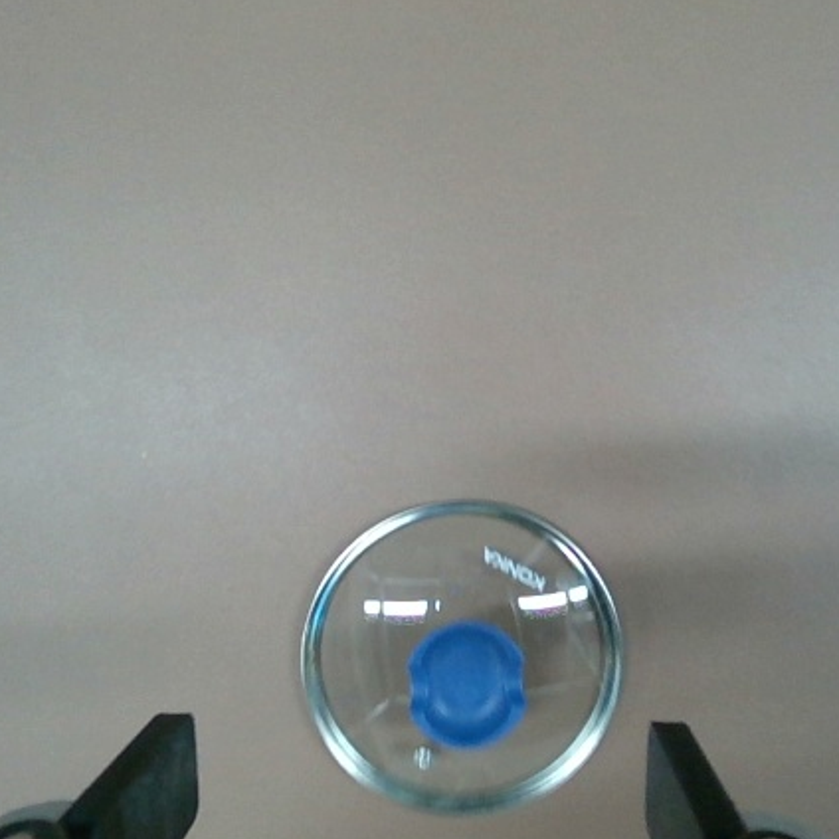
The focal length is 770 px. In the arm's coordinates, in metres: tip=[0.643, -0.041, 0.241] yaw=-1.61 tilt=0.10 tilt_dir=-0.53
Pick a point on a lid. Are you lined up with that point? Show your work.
Lid: pixel (462, 655)
Where the gripper would land: (432, 590)
Gap right in the image ≈ 0.013 m
Gap up in the image ≈ -0.024 m
Image right, in the arm's axes = (cos(yaw), sin(yaw)) = (cos(-1.61), sin(-1.61)) = (-0.039, -0.999)
Image up, in the arm's axes = (-sin(yaw), cos(yaw)) = (0.999, -0.039)
Move = gap right × image right + gap up × image up = 0.013 × (-0.039, -0.999) + (-0.024) × (0.999, -0.039) = (-0.024, -0.012) m
Goal = tip + move = (0.643, -0.041) + (-0.024, -0.012) = (0.619, -0.053) m
Distance to move = √((-0.024)² + (-0.012)²) = 0.027 m
Lined up (within 0.02 m)? 0.027 ≥ 0.02, so no
